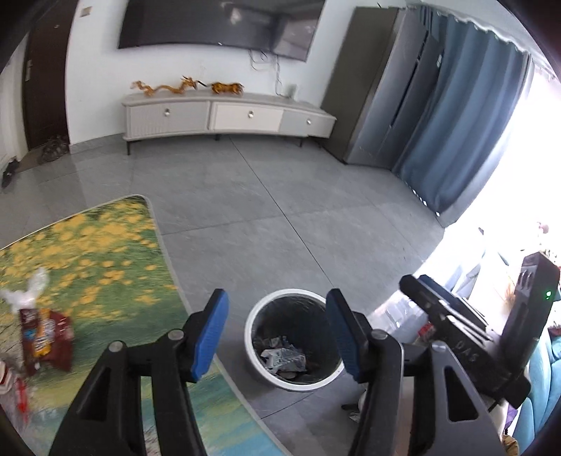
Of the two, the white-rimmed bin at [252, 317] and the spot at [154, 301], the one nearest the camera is the spot at [154, 301].
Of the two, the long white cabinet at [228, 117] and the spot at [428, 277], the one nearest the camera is the spot at [428, 277].
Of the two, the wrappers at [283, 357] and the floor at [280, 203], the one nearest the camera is the wrappers.
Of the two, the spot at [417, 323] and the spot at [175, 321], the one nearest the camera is the spot at [175, 321].
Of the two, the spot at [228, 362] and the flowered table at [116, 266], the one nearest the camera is the flowered table at [116, 266].
